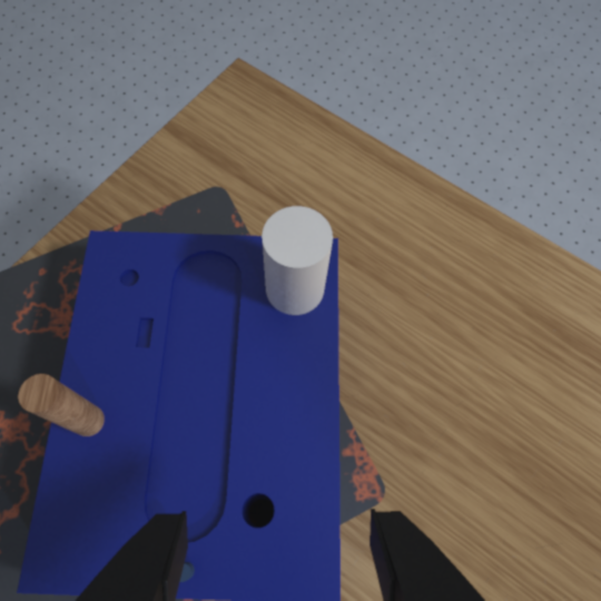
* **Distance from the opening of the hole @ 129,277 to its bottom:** 0.2 in
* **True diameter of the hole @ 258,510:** 0.7 in
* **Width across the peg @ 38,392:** 0.7 in
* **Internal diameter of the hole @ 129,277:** 0.5 in
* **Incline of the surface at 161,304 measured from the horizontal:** 0 degrees
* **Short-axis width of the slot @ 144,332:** 0.3 in
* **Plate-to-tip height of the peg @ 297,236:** 2.6 in
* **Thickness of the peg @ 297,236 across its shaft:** 1.5 in
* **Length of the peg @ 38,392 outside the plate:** 2.8 in
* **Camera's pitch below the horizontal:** 67 degrees
